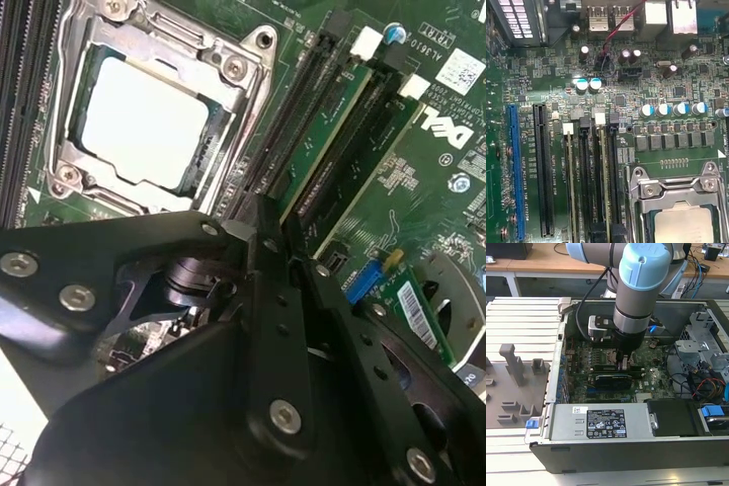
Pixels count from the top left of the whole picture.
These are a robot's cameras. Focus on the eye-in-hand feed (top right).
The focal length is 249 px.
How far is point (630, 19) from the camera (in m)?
0.168
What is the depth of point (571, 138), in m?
0.170
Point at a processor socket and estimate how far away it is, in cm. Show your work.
Location: (683, 227)
Edges: (629, 222), (727, 216)
Span in pixels = sqrt((727 - 629)^2 + (222 - 216)^2) = 98 px
Real span ≈ 7.4 cm
Depth = focal length * real span / span in pixels = 249 * 7.4 / 98 = 18.8 cm
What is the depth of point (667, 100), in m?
0.186
